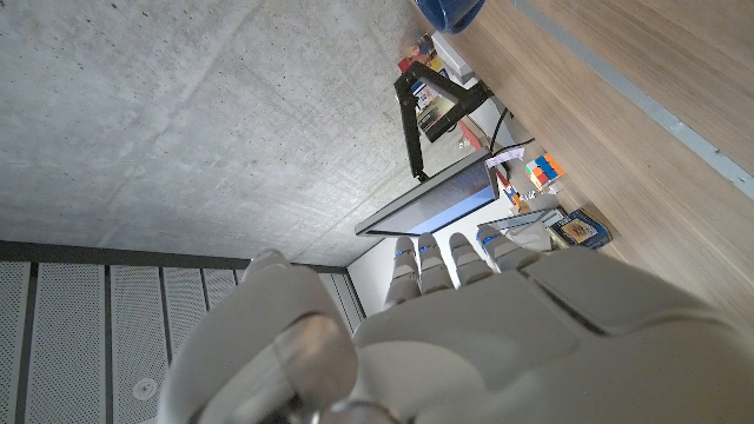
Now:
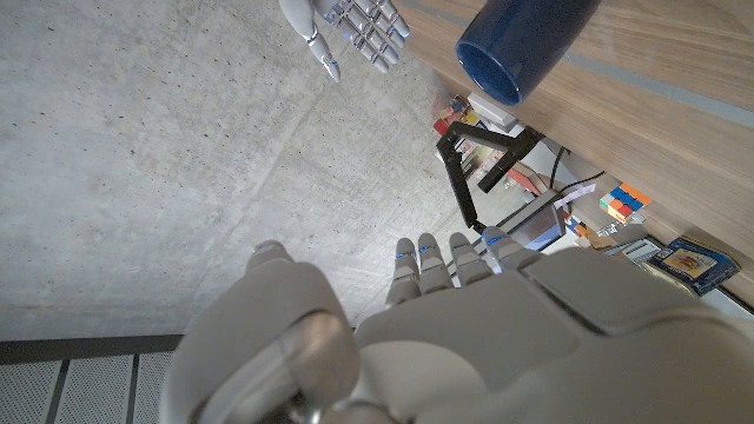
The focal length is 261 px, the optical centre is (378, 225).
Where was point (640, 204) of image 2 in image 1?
[555, 174]
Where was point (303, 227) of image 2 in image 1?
[245, 150]
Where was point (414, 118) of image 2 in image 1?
[378, 50]
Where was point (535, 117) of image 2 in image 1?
[485, 68]
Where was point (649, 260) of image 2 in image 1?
[552, 225]
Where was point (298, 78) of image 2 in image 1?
out of view
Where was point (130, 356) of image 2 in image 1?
[25, 263]
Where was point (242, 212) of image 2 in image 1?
[168, 118]
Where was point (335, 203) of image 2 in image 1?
[283, 129]
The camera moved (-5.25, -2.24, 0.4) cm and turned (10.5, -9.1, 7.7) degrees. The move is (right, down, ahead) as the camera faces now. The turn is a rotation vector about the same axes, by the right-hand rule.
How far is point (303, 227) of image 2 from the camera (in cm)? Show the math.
Match in image 1: (245, 150)
Lens distortion: small
With the camera's turn undone = (245, 150) rotated by (-10.5, 9.1, -7.7) degrees = (292, 217)
Disparity in x = 292 − 303 = -11 px
Pixels from centre = 292 − 378 = -86 px
Depth = (focal length × move right − pixels from centre × move ahead) / disparity = (261 × (-5.25) − (-86) × 0.4) / (-11) = (-1370.25 − (-34.4)) / (-11) = -1335.85 / (-11) = 121.4 cm
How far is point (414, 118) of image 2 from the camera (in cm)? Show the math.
Match in image 1: (378, 50)
Lens distortion: small, but non-square pixels can throw off triangulation
Depth ≈ 111.7 cm
